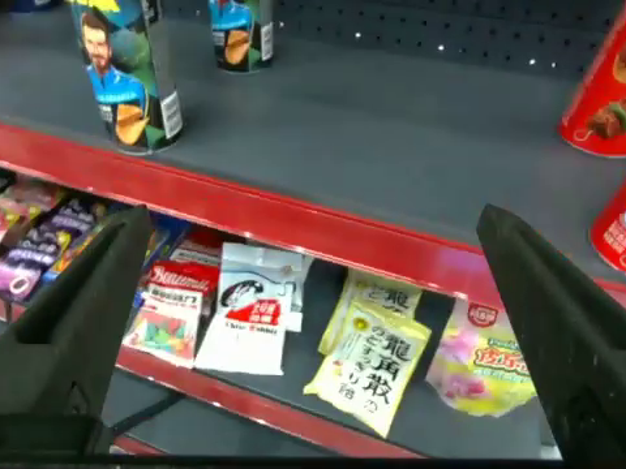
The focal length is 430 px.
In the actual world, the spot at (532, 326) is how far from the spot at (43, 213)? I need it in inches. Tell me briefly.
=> Around 38.4 inches, point to point.
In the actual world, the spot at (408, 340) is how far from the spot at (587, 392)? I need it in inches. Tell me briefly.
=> Around 26.4 inches, point to point.
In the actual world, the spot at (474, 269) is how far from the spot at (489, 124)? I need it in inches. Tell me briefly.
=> Around 7.3 inches, point to point.
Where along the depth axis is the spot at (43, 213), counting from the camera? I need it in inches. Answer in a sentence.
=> It's about 33.8 inches away.
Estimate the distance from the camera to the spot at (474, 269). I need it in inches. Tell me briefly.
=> 12.5 inches or so.
